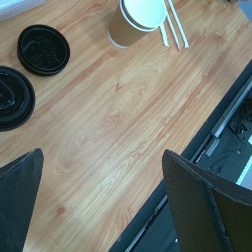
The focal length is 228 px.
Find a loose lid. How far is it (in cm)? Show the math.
Position in the image: (44, 49)
Edges: (17, 50), (69, 50)
Size in the image = 69 − 17 = 52 px
Actual size ≈ 9.1 cm
Depth = focal length × actual size / size in the image = 228 × 9.1 / 52 = 39.9 cm
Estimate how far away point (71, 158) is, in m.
0.413
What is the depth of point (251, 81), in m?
0.639
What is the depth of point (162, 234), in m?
0.449
